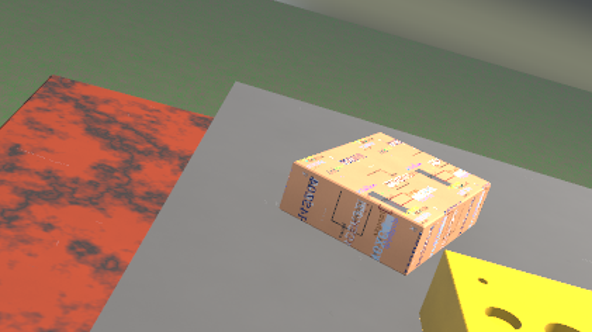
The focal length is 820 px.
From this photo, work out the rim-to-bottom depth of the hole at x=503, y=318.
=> 0.005 metres
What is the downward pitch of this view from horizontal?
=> 21°
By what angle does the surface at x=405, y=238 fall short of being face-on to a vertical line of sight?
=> 90°
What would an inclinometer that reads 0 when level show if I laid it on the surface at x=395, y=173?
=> 0°
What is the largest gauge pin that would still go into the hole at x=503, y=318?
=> 0.017 metres
